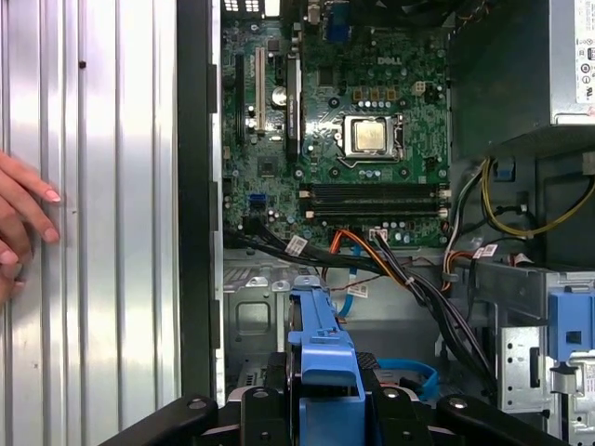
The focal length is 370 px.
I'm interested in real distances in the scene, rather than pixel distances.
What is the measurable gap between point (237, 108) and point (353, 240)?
183mm

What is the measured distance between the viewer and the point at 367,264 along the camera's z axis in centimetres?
34.7

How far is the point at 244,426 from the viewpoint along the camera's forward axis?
0.290 ft

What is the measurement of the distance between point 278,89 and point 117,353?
13.11 inches

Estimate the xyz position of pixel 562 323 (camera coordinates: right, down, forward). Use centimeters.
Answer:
(18.3, 6.5, 24.9)

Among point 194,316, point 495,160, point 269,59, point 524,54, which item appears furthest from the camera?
point 495,160

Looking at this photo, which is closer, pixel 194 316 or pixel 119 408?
pixel 194 316

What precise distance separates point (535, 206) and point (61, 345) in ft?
1.80

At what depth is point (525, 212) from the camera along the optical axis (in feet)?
1.35

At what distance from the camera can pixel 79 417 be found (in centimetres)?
39.7

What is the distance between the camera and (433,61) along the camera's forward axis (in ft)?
1.31

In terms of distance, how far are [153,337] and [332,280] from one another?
0.21 metres

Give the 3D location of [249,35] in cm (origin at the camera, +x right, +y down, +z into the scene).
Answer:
(-4.9, -20.5, 38.9)

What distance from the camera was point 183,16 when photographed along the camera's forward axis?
0.23 metres

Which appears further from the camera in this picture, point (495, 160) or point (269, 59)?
point (495, 160)

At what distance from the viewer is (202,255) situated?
0.761ft

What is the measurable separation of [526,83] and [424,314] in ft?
0.83

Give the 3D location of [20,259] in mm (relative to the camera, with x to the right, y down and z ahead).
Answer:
(-287, 33, 381)

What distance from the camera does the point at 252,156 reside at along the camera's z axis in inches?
15.33

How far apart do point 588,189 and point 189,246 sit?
0.36 m

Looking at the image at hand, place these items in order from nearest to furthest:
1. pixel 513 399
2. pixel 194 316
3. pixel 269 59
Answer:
pixel 194 316, pixel 513 399, pixel 269 59

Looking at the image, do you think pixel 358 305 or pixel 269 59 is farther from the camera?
pixel 358 305

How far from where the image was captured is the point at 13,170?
375 millimetres
